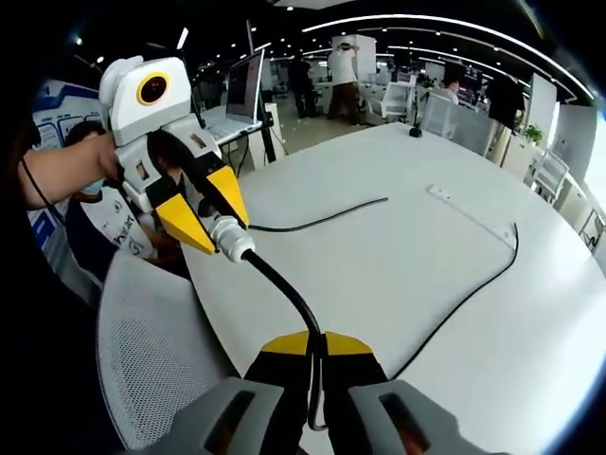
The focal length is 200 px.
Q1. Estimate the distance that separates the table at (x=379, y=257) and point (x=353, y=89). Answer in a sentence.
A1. The actual distance between the table at (x=379, y=257) and point (x=353, y=89) is close to 143.9 inches.

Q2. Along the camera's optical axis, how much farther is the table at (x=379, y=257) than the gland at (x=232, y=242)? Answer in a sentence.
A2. The front-to-back separation from the gland at (x=232, y=242) back to the table at (x=379, y=257) is 8.7 inches.

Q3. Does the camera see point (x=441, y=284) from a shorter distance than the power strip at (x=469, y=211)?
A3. Yes

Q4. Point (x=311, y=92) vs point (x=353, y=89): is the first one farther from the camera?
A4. Yes

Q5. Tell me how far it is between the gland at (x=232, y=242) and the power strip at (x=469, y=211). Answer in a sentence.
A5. The 3D distance between the gland at (x=232, y=242) and the power strip at (x=469, y=211) comes to 21.3 inches.

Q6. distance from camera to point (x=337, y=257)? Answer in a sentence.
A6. The estimated depth of point (x=337, y=257) from the camera is 13.6 inches.

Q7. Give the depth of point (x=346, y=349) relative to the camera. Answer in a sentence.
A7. Looking through the camera, point (x=346, y=349) is about 3.3 inches away.

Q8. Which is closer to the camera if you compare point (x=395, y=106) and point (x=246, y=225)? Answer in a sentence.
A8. Of point (x=395, y=106) and point (x=246, y=225), the one in front from the camera's view is point (x=246, y=225).

